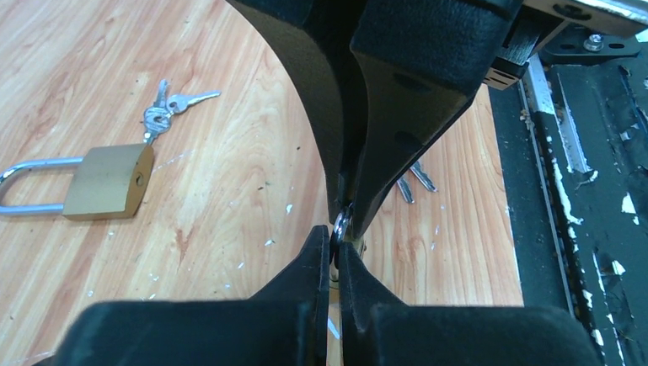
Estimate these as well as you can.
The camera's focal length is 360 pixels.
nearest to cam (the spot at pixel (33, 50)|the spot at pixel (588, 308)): The spot at pixel (588, 308)
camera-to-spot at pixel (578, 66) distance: 0.26 m
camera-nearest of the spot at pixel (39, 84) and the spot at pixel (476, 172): The spot at pixel (476, 172)
